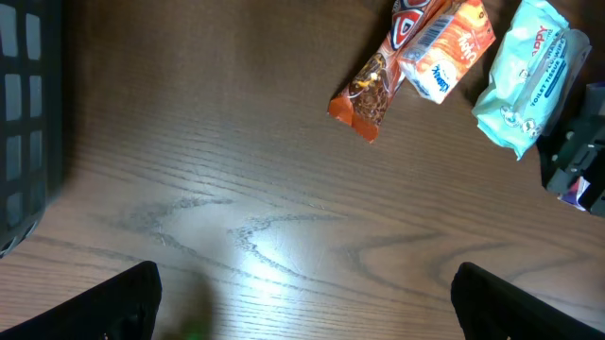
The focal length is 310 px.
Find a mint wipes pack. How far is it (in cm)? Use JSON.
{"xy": [544, 48], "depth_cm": 24.9}
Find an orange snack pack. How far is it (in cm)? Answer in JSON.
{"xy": [448, 46], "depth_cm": 23.6}
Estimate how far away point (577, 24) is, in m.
0.290
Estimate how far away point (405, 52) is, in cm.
24.1
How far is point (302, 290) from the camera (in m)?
0.320
